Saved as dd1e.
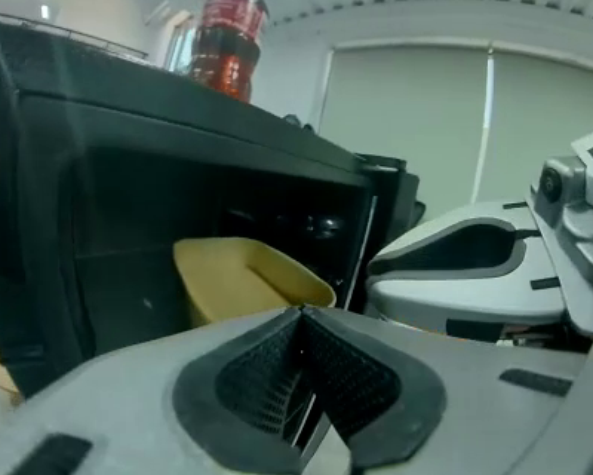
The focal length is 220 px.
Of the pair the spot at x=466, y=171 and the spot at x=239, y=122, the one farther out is the spot at x=466, y=171.
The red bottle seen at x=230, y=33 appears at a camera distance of 12 centimeters.
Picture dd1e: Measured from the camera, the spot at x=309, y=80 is 207 centimeters away.
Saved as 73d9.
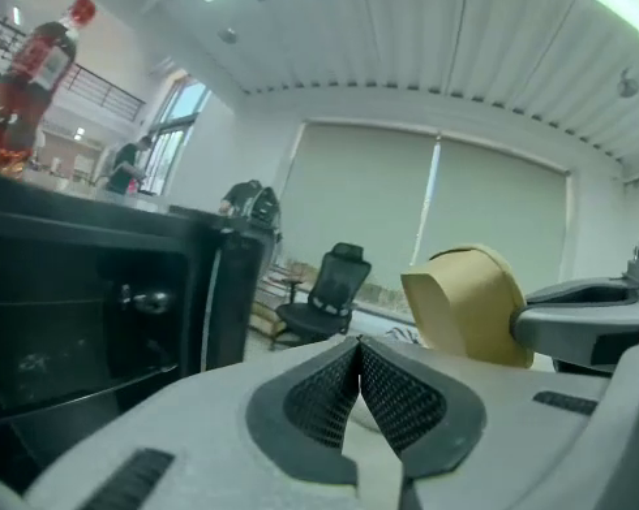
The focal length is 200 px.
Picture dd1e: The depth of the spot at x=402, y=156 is 188 centimeters.
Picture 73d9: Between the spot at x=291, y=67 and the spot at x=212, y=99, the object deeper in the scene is the spot at x=212, y=99.
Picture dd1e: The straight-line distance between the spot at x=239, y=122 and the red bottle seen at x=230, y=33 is 9 centimeters.
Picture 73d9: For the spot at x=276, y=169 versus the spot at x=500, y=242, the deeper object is the spot at x=276, y=169.
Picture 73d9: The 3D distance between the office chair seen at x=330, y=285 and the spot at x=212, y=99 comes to 371 centimeters.
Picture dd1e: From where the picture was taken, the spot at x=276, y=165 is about 15 centimeters away.
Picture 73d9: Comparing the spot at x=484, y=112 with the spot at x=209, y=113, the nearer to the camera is the spot at x=484, y=112.
